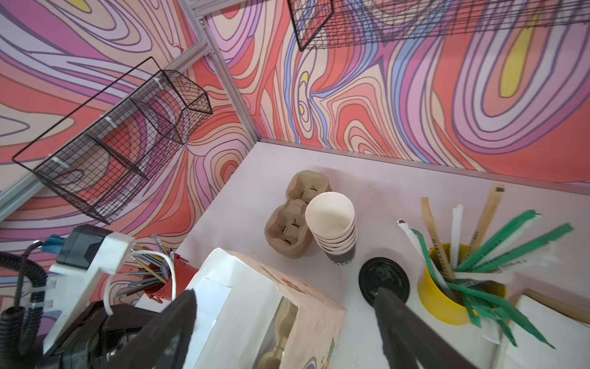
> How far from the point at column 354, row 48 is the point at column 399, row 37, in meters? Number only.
0.097
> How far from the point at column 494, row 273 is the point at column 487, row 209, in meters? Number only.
0.088
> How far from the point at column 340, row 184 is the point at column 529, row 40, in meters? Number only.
0.439
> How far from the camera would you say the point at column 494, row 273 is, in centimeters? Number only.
30.0
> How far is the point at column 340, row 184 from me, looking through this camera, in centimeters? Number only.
63.3
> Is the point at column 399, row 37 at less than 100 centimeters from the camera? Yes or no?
Yes.
